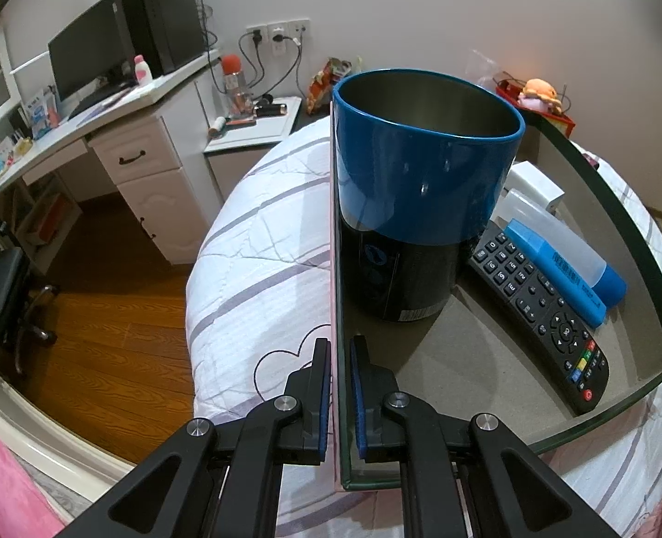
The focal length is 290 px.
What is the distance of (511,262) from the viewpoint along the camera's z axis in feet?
0.489

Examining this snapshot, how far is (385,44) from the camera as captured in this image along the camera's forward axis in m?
0.819

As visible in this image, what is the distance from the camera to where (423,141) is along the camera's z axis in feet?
0.219

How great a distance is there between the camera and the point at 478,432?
6.1cm

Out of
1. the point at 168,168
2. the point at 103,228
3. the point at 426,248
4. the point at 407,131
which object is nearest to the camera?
the point at 407,131

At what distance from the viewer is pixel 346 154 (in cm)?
8.9

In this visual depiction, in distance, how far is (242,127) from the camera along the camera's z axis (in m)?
0.889

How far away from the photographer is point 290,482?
0.106 metres

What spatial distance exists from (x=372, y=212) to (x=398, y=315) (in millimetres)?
66

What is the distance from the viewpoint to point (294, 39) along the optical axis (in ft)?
2.649

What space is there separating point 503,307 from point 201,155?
0.961 m

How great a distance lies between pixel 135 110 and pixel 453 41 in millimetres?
1118

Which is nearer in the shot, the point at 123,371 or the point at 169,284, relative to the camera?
the point at 123,371

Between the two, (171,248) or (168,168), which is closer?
(168,168)

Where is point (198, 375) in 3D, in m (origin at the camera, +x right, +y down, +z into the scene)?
(-0.078, 0.062, 0.146)

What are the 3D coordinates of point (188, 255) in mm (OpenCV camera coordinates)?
(-575, -56, 1048)

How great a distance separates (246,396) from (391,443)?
0.306 feet

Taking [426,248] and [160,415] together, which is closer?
[426,248]

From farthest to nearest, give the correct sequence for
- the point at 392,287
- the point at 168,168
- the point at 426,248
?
the point at 168,168 → the point at 392,287 → the point at 426,248

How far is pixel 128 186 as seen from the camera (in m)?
0.737

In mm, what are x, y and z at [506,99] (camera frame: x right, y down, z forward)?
(702, -684, 833)

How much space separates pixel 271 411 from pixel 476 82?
131.3cm

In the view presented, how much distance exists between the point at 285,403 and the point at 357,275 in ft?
0.242
